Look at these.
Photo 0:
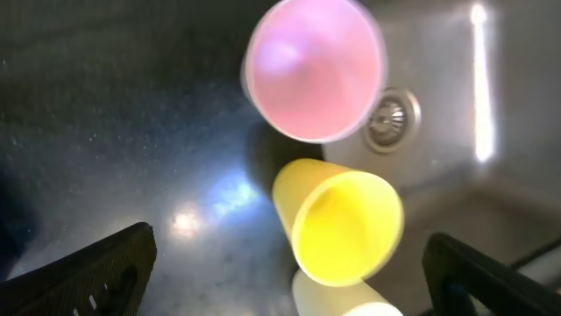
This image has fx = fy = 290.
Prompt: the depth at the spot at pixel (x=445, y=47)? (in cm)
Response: 45.7

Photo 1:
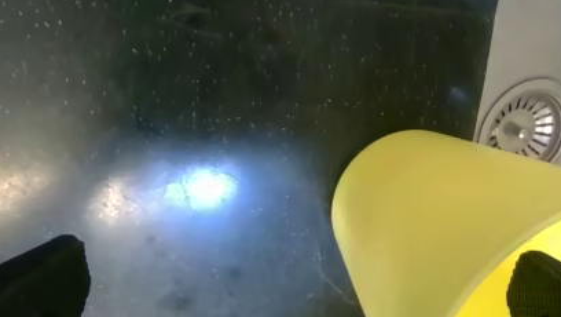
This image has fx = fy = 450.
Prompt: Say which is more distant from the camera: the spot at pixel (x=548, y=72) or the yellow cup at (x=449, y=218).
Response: spot at pixel (x=548, y=72)

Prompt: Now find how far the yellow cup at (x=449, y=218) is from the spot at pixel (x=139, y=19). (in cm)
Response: 10.1

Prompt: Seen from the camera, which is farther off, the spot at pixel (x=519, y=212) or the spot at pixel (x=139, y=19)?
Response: spot at pixel (x=139, y=19)

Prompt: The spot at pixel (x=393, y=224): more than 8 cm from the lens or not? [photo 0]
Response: Yep

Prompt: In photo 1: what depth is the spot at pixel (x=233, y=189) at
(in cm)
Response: 15.3

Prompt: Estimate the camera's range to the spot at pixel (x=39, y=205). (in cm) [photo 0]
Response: 19.0

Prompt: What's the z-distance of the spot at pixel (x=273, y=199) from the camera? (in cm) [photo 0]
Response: 24.3

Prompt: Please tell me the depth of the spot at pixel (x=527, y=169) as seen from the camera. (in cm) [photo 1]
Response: 10.7

